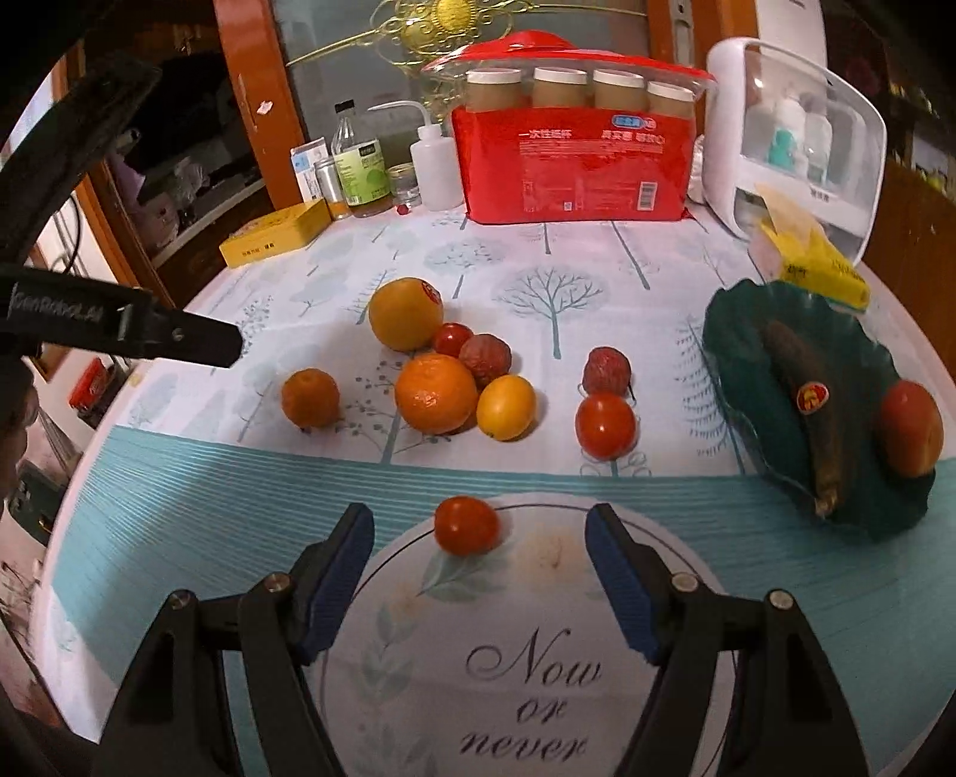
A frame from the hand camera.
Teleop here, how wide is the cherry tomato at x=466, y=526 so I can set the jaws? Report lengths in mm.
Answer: Close to 31 mm.
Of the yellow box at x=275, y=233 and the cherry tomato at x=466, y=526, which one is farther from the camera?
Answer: I'd go with the yellow box.
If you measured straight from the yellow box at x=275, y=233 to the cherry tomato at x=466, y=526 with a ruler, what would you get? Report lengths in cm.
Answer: Best guess: 52.5 cm.
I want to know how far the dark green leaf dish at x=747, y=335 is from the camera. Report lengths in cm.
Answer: The camera is 21.9 cm from the dark green leaf dish at x=747, y=335.
